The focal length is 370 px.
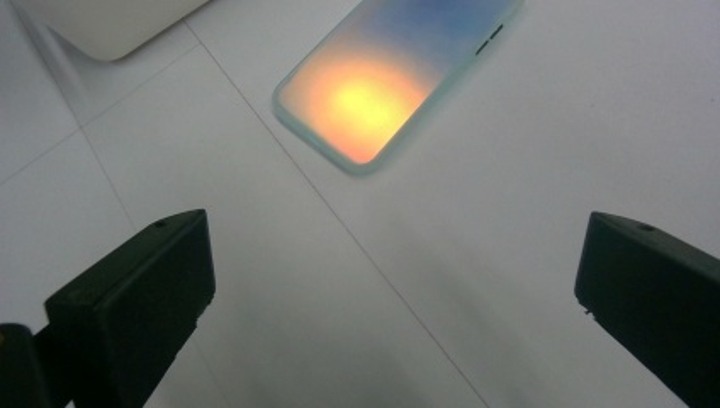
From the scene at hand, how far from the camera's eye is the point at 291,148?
0.204 meters

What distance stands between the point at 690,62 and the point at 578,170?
84 mm

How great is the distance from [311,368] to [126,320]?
0.122 meters

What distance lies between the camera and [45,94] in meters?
0.243

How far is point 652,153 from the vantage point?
175 mm

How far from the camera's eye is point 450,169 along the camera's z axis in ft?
0.613

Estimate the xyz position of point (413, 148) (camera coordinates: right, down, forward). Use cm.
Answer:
(2.8, -2.9, 19.3)

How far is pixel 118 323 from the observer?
0.058 metres

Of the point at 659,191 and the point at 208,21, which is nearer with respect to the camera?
the point at 659,191

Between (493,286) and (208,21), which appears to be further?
(208,21)

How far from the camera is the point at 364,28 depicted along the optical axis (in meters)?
0.222

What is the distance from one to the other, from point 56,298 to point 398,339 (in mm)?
135

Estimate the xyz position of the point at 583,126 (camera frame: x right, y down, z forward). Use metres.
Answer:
(0.112, -0.038, 0.184)

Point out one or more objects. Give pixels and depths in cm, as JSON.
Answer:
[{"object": "phone", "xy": [386, 72], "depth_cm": 21.0}]

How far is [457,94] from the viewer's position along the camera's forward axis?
19.9 cm

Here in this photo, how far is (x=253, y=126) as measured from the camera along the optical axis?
21.2 cm

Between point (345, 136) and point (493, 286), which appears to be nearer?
point (493, 286)

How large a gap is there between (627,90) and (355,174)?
14.5 cm
